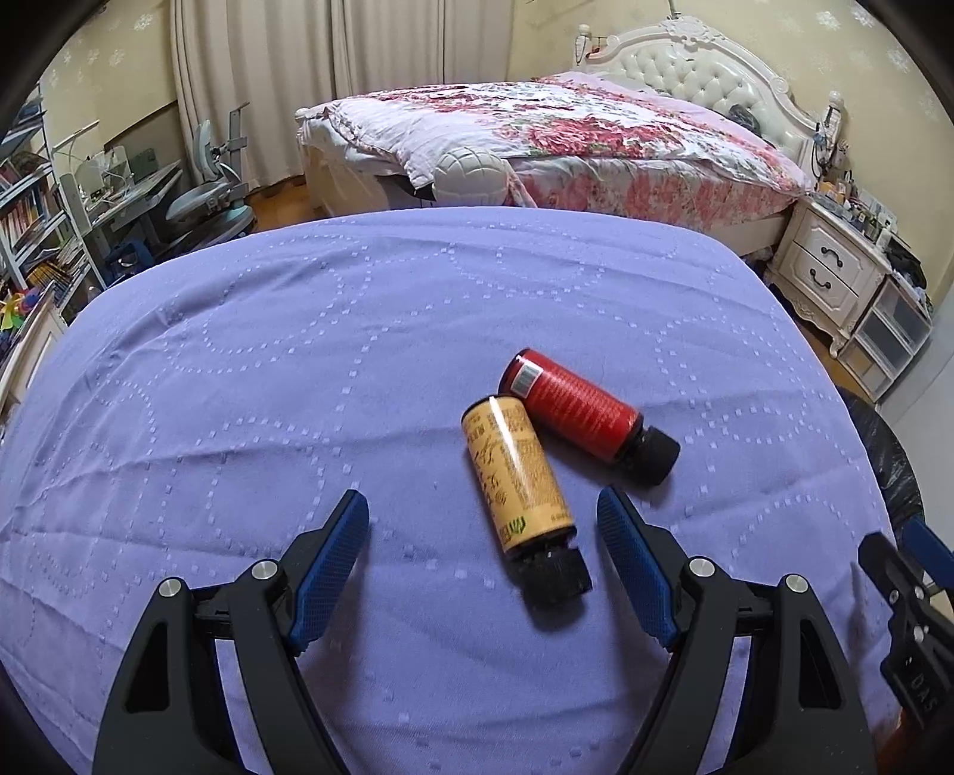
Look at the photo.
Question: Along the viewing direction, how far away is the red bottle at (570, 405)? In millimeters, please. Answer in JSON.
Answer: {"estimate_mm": 125}

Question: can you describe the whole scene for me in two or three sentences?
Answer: two small bottles with black caps, one red and one yellowish, lie on a purple cloth between the jaws of a gripper. behind them is a bedroom with a floral-covered bed, a white nightstand and long beige curtains. a desk, a chair and a bookshelf are off to the left.

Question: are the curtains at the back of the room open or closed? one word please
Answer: closed

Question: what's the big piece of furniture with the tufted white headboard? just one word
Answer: bed

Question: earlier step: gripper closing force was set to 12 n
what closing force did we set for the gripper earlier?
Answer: the gripper closing force was set to 12 n.

